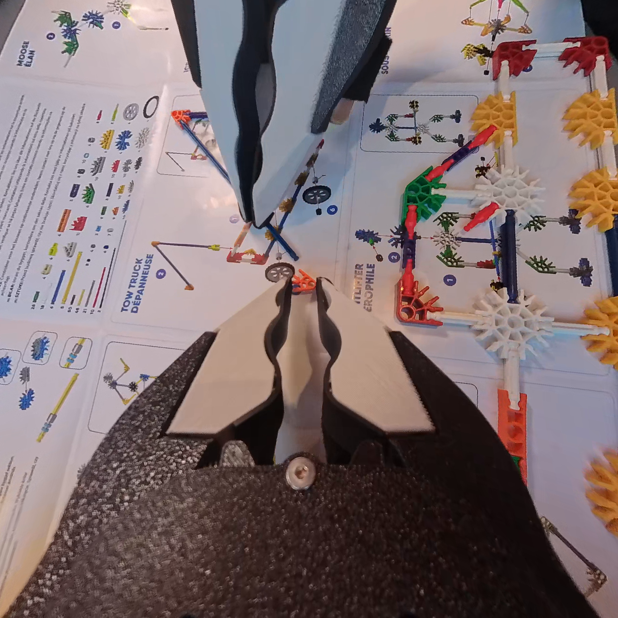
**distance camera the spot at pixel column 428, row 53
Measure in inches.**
7.2

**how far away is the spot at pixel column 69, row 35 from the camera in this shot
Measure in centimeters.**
21.8

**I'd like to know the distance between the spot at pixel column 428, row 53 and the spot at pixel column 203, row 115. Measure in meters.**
0.165

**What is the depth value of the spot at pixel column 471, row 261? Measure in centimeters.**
15.0

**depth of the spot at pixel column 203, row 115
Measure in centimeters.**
18.9

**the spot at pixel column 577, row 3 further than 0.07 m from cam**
Yes.

